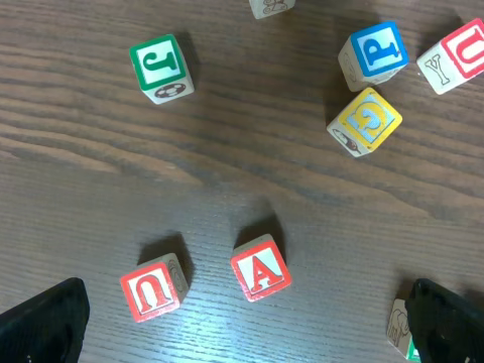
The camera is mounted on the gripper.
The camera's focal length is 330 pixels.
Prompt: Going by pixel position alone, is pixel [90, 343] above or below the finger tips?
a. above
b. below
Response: b

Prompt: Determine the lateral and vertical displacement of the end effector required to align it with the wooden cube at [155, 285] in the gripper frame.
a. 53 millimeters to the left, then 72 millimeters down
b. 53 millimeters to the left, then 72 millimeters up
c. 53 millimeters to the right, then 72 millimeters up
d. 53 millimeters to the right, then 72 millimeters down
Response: a

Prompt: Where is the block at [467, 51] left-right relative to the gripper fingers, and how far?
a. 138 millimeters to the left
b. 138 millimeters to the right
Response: b

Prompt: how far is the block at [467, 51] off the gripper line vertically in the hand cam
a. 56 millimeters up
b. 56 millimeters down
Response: a

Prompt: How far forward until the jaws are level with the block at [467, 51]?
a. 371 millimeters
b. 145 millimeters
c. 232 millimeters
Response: b

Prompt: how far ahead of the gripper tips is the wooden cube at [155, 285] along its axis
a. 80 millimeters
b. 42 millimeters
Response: a

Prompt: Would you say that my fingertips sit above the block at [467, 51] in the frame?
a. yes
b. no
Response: b

